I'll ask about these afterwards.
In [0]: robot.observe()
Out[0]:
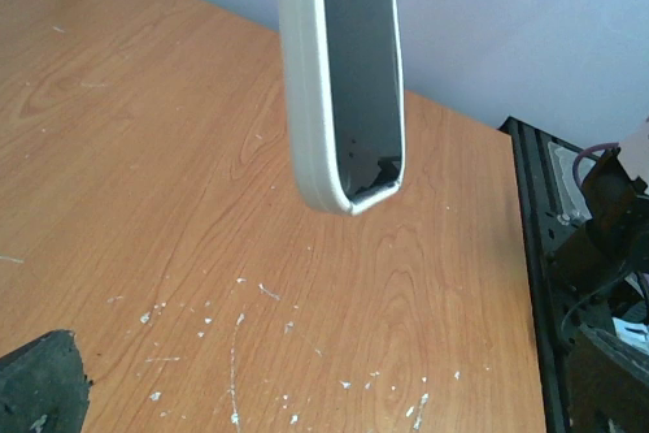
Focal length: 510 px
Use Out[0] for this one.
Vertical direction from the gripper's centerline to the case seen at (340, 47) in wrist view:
Up
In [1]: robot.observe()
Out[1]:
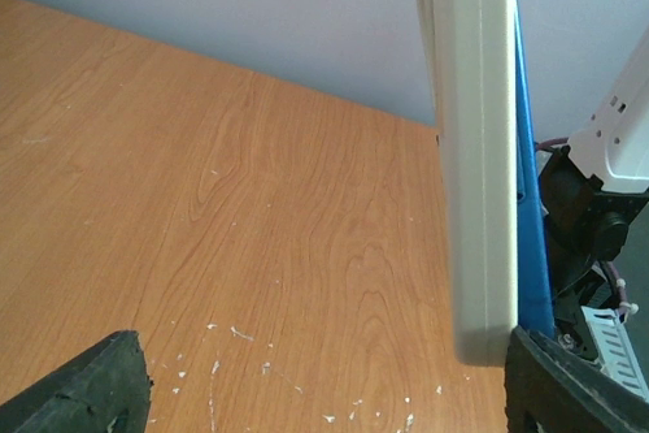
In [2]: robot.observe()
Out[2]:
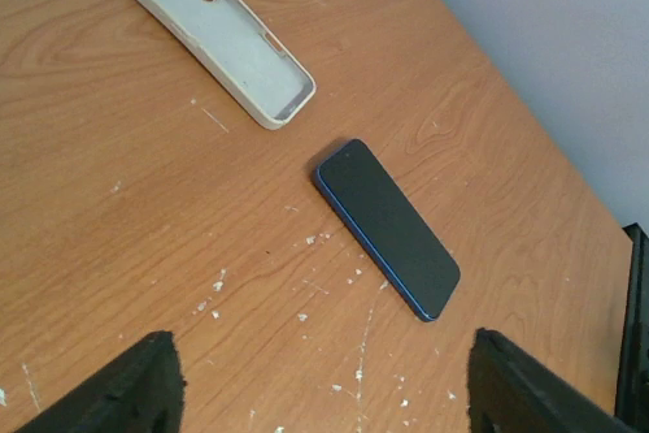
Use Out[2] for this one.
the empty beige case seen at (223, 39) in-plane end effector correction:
7.6 cm left, then 0.4 cm up
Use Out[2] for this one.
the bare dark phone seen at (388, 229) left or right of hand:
Right
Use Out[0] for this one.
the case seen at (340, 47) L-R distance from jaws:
0.5 cm right
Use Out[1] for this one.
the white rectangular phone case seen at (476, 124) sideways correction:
2.6 cm right
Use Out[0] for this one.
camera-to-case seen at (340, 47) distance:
15.8 cm
